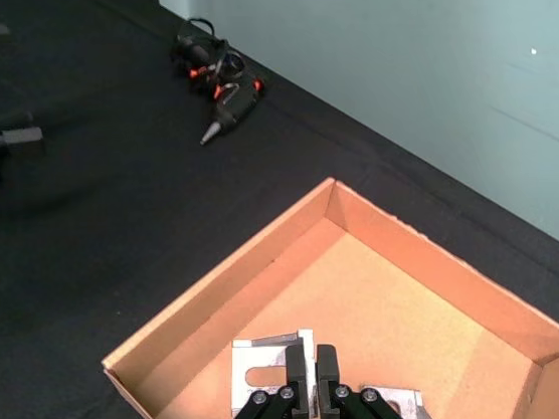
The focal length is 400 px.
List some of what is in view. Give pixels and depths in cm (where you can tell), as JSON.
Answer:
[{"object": "box floor", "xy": [381, 300], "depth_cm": 28.4}, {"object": "angle iron", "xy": [267, 374]}]

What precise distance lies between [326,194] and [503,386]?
0.176 meters

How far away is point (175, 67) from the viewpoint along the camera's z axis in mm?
456

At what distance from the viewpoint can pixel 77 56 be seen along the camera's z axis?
448mm

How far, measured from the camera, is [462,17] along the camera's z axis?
55.8cm

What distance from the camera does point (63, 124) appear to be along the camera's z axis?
0.367 metres

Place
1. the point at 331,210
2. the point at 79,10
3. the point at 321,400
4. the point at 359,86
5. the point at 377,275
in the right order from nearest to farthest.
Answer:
the point at 321,400
the point at 377,275
the point at 331,210
the point at 79,10
the point at 359,86

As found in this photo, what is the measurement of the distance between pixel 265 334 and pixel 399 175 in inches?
8.25

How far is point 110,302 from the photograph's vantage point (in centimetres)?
25.6

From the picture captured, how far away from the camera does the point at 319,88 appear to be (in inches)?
31.73

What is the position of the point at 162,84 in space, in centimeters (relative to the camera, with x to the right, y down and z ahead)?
(-12.7, -13.5, 43.1)

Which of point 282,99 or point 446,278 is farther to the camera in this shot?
point 282,99

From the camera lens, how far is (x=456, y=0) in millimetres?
553

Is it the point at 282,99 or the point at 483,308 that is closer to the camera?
the point at 483,308

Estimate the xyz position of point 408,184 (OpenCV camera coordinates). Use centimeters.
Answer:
(12.2, -2.4, 37.3)

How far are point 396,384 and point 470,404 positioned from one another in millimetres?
47

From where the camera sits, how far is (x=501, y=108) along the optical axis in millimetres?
580

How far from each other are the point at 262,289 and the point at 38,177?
8.11 inches
